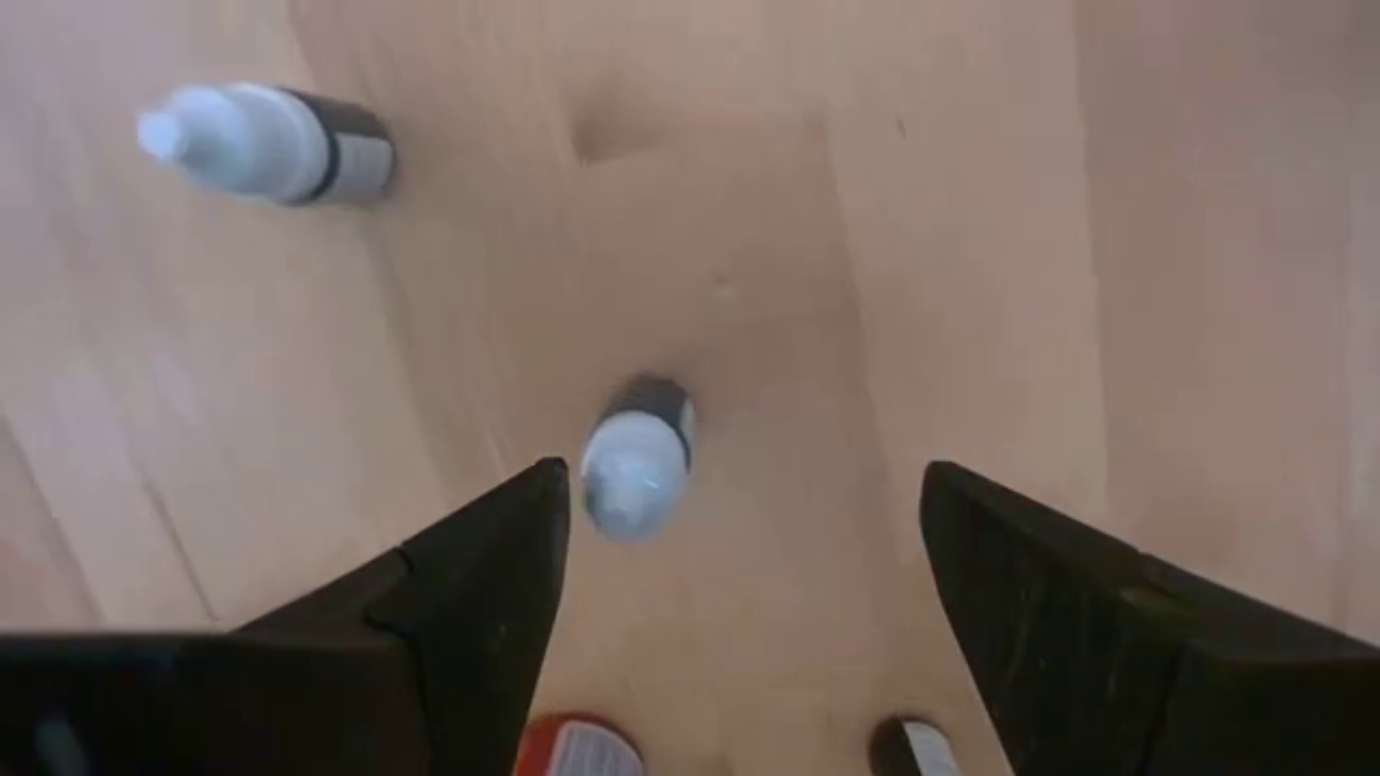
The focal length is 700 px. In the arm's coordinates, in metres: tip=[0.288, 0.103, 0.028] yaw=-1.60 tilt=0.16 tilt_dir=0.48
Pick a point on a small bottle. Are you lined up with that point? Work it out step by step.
Small bottle: at (637, 458)
Spot straight below the gripper: (756, 435)
Gap right in the picture ≈ -0.019 m
Gap up in the picture ≈ 0.006 m (measured in the arm's xy plane; from this camera angle, the point appears below the landing spot)
Picture right, in the arm's axes = (cos(yaw), sin(yaw)) = (cos(-1.60), sin(-1.60)) = (-0.029, -1.000)
Picture up, in the arm's axes = (-sin(yaw), cos(yaw)) = (1.000, -0.029)
Move = gap right × picture right + gap up × picture up = -0.019 × (-0.029, -1.000) + 0.006 × (1.000, -0.029) = (0.007, 0.019) m
New position = tip + move = (0.288, 0.103) + (0.007, 0.019) = (0.295, 0.122) m
Distance to move = √(0.007² + 0.019²) = 0.02025 m
Lined up (within 0.02 m)? 0.02025 ≥ 0.02, so no
